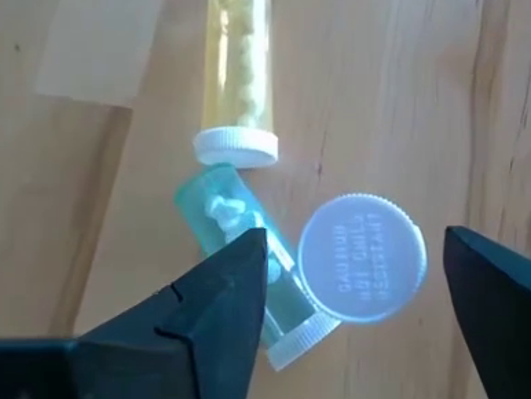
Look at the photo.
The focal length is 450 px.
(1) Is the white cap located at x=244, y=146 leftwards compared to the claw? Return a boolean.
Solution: true
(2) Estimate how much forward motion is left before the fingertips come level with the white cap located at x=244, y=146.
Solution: About 3.9 cm.
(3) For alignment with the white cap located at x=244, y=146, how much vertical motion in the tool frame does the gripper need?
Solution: Moving 1.3 cm up aligns it.
